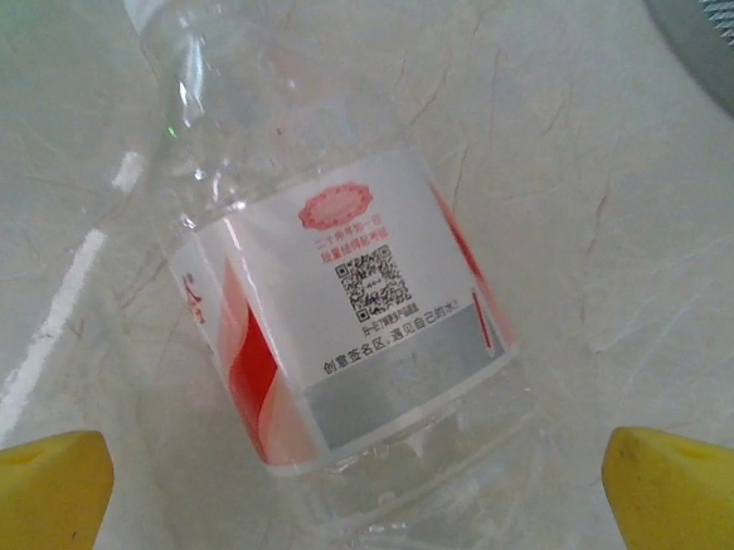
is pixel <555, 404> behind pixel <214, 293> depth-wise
yes

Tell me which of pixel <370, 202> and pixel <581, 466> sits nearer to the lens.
pixel <370, 202>

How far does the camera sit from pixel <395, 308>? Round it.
9 cm

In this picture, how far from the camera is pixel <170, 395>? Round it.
14 cm

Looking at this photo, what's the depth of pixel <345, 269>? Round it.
9 cm

